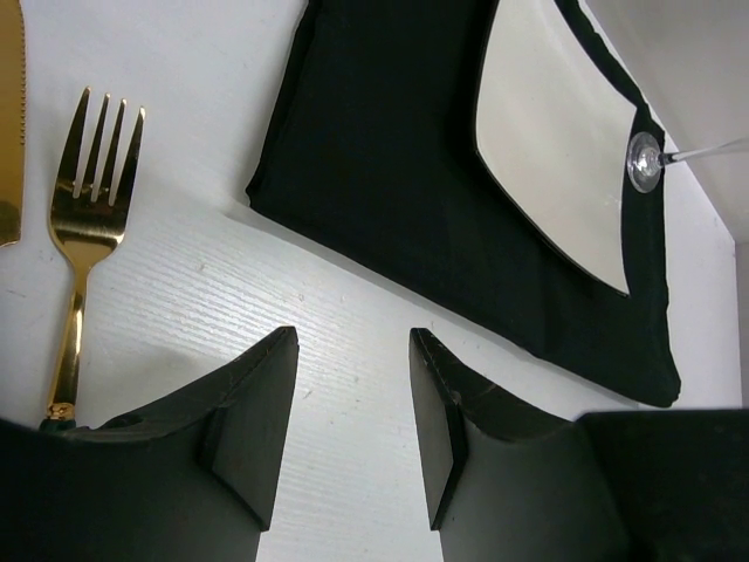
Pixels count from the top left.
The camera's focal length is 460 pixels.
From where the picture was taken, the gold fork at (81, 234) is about 16 centimetres away.
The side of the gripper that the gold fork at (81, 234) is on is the left.
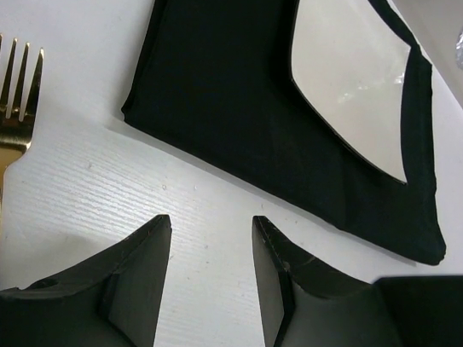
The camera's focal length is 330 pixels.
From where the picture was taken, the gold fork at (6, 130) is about 16 centimetres away.
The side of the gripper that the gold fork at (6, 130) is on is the left.
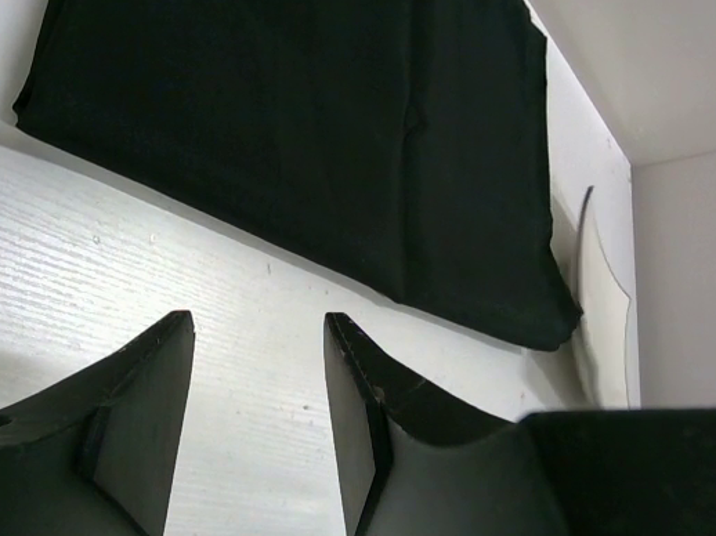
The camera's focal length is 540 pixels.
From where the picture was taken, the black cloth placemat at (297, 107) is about 27 centimetres away.
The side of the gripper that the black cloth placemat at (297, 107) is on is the right.
